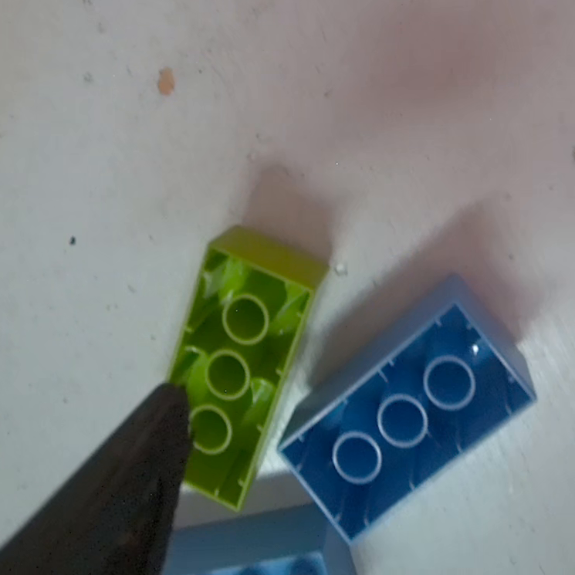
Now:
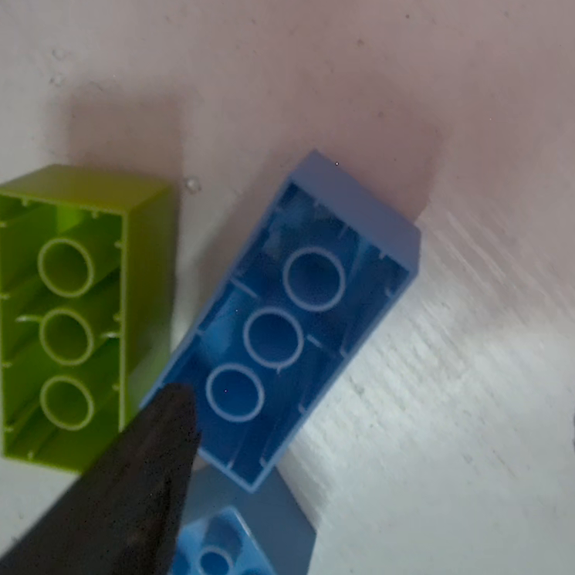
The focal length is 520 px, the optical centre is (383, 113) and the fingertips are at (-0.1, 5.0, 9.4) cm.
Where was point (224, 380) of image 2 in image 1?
[351, 445]
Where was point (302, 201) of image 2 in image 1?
[457, 319]
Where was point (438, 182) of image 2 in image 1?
[543, 322]
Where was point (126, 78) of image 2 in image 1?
[311, 170]
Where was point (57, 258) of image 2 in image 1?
[240, 309]
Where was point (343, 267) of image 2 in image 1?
[475, 379]
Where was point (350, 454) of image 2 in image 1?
[414, 531]
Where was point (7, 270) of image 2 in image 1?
[196, 309]
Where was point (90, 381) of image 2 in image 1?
[234, 416]
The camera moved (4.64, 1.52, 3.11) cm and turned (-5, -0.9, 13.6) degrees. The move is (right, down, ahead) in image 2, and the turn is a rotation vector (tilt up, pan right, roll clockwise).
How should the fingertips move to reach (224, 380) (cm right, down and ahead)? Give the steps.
Match in image 1: (351, 445)
Lens distortion: small
Without the rotation = (351, 445) rotated by (5, 0.9, -13.6) degrees = (430, 382)
Disparity in x = 430 − 224 = 206 px
Pixels from centre = 430 − 383 = 47 px
Depth = (focal length × move right − pixels from centre × move ahead) / disparity = (520 × 4.64 − 47 × 3.11) / 206 = (2412.8 − 146.17) / 206 = 2266.63 / 206 = 11.0 cm
Right of the camera ≈ -3.3 cm
Down from the camera ≈ 5.3 cm
From the fingertips = (right, down, depth) − fingertips = (-3.3, 5.3, 11.0) − (-0.1, 5.0, 9.4) = (-3.2, 0.3, 1.6) cm
Would the fingertips close on that exact spot? maybe
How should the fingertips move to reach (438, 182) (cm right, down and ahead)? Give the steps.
Match in image 1: (543, 322)
Lens distortion: small
Without the rotation = (543, 322) rotated by (5, 0.9, -13.6) degrees = (586, 229)
Disparity in x = 586 − 438 = 148 px
Pixels from centre = 586 − 383 = 203 px
Depth = (focal length × move right − pixels from centre × move ahead) / disparity = (520 × 4.64 − 203 × 3.11) / 148 = (2412.8 − 631.33) / 148 = 1781.47 / 148 = 12.0 cm
Right of the camera = (x − centre x) × depth / focal length = (438 − 383) × 12.0 / 520 = 1.3 cm
Down from the camera = (y − centre y) × depth / focal length = (182 − 113) × 12.0 / 520 = 1.6 cm
From the fingertips = (right, down, depth) − fingertips = (1.3, 1.6, 12.0) − (-0.1, 5.0, 9.4) = (1.4, -3.4, 2.6) cm
Would the fingertips close on that exact spot? no
